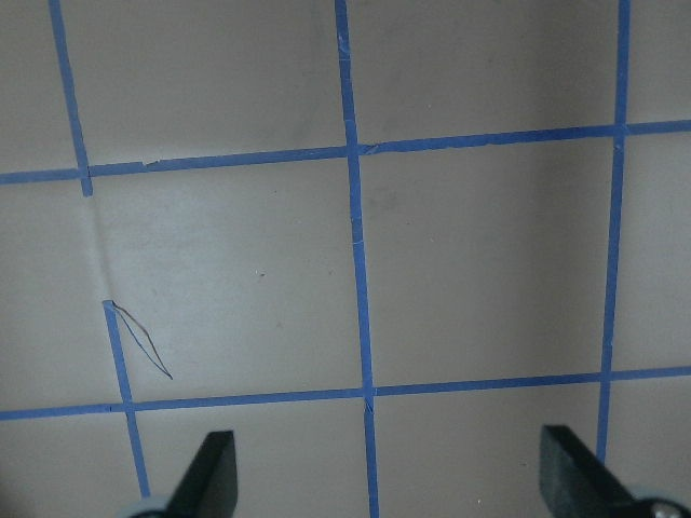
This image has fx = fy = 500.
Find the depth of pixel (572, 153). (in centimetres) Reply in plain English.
Seen from the camera, pixel (572, 153) lies at a depth of 45.0 cm.
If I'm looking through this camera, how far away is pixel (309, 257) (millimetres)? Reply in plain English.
Pixel (309, 257) lies at roughly 476 mm from the camera.
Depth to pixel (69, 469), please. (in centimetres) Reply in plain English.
Pixel (69, 469) lies at roughly 53.5 cm from the camera.
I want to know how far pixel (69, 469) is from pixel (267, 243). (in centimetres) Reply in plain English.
The real-world distance between pixel (69, 469) and pixel (267, 243) is approximately 33.4 cm.
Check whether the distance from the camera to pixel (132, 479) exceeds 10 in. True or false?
True
